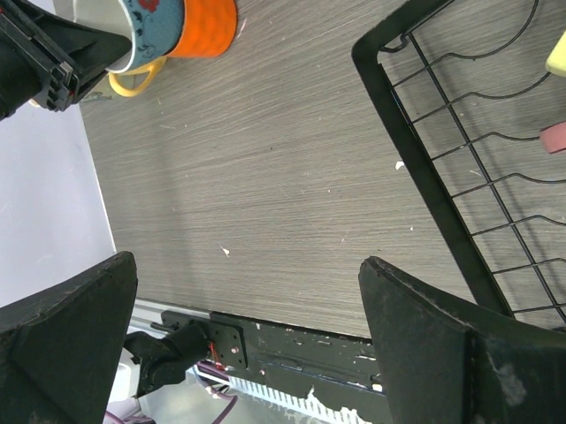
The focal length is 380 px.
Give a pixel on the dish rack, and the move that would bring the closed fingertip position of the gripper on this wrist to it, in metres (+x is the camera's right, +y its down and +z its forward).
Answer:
(415,159), offset (0.119, -0.062, 0.165)

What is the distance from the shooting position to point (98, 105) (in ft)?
2.17

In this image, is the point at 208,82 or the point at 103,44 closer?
the point at 103,44

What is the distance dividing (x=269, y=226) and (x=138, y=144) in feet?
0.93

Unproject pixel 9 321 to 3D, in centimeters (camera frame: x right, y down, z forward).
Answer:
(-5.8, 2.3, 7.5)

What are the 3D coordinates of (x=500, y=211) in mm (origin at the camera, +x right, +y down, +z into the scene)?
(182, 0, 333)

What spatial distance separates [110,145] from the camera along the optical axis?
0.67 meters

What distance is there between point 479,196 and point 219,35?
12.47 inches

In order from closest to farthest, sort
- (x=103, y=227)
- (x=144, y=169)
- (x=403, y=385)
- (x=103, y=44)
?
(x=403, y=385), (x=103, y=44), (x=144, y=169), (x=103, y=227)

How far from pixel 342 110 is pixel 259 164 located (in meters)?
0.13

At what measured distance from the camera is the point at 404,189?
377 millimetres

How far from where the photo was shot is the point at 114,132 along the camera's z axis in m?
0.65

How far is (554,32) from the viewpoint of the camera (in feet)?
0.92

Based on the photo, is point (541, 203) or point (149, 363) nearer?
point (541, 203)

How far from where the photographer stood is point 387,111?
313 millimetres

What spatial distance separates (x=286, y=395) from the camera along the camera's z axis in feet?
1.77

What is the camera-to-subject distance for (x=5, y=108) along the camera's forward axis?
31.0 centimetres

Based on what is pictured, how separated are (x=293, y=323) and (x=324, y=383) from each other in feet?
0.28
